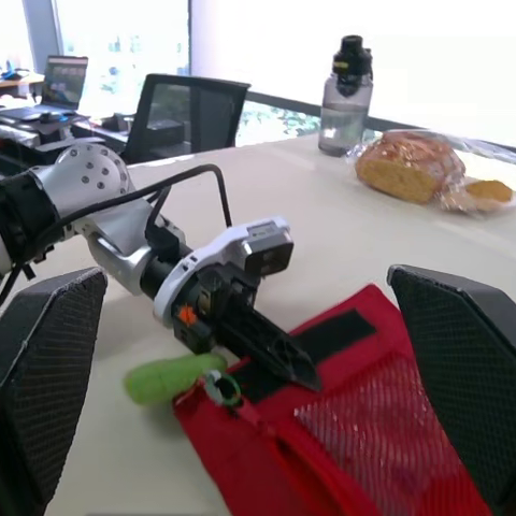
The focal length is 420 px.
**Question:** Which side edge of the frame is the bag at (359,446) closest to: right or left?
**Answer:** right

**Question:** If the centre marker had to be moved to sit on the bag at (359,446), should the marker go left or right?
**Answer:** right

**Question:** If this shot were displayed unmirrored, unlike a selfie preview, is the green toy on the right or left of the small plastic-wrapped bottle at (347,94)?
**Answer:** left

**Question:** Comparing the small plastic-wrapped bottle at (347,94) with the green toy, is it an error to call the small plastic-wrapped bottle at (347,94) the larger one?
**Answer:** no

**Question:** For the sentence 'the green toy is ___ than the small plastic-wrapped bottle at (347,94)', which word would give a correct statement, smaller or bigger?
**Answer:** smaller

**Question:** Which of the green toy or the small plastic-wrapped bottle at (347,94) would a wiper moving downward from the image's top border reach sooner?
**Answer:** the small plastic-wrapped bottle

